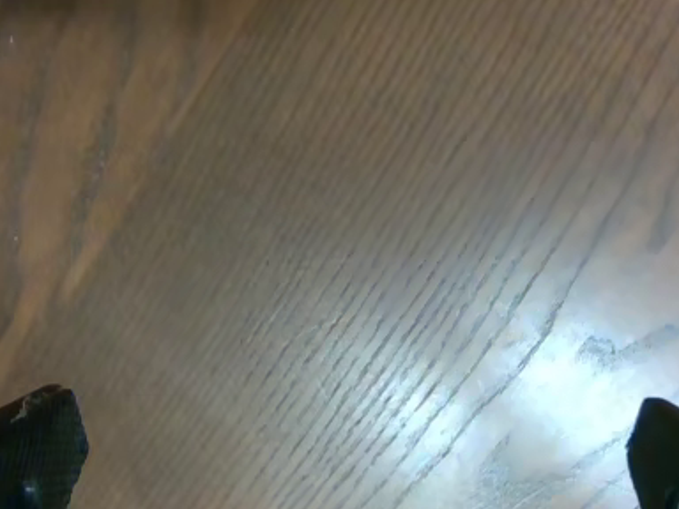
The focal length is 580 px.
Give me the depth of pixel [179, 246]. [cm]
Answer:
21.9 cm
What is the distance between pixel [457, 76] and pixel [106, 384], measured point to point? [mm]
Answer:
182 mm
